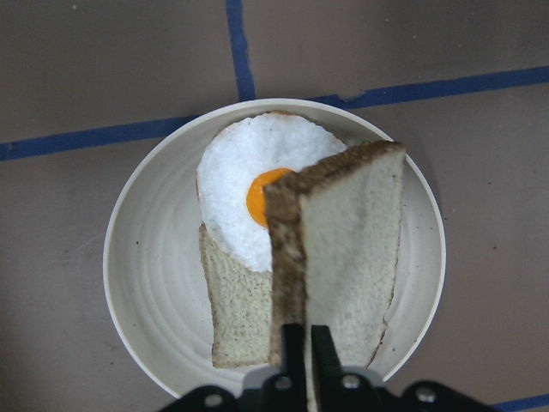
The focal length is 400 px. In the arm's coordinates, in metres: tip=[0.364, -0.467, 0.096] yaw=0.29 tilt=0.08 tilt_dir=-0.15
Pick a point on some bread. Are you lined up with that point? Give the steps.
Bread: at (332, 214)
Spot straight below the gripper: (282, 271)
Error right in the picture: about 0.012 m
Error up in the picture: about 0.054 m
Picture right, in the arm's axes = (cos(yaw), sin(yaw)) = (cos(0.29), sin(0.29)) = (0.958, 0.286)
Picture up, in the arm's axes = (-sin(yaw), cos(yaw)) = (-0.286, 0.958)
Move = error right * picture right + error up * picture up = 0.012 * (0.958, 0.286) + 0.054 * (-0.286, 0.958) = (-0.004, 0.055) m
Goal = tip + move = (0.364, -0.467) + (-0.004, 0.055) = (0.360, -0.412) m
Length of the move = sqrt((-0.004)^2 + 0.055^2) = 0.055 m
Lined up (within 0.02 m)? 0.055 >= 0.02, so no
